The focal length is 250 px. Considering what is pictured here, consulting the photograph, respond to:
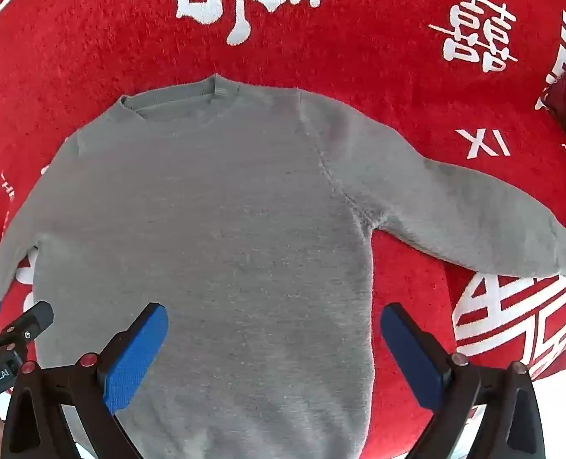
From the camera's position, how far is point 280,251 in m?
0.231

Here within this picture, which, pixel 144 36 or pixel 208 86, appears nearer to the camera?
pixel 144 36

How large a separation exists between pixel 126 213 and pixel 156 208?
0.125 feet

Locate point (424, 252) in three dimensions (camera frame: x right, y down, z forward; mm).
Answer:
(146, 24, 230)

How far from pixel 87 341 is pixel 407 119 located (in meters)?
0.472

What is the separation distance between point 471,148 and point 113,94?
50.2cm

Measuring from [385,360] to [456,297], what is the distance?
11.4 centimetres

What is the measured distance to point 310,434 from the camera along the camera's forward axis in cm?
17.8

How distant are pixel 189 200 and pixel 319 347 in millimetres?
195

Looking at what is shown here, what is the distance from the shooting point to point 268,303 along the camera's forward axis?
0.216m

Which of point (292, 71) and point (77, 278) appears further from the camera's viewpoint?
point (292, 71)

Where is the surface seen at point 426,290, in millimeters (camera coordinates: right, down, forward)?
(149, 62, 225)

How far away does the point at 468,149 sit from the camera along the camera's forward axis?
264mm

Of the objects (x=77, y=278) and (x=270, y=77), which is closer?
(x=77, y=278)

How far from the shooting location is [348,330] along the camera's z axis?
0.658 ft

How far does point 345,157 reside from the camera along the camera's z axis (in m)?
0.258

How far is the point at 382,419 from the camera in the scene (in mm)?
188

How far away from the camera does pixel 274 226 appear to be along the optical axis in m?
0.241

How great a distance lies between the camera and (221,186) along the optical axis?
0.262m

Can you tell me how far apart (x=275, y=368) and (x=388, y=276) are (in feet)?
0.445

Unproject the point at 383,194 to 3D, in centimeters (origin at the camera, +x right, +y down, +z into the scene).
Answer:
(10.3, -3.6, 24.3)
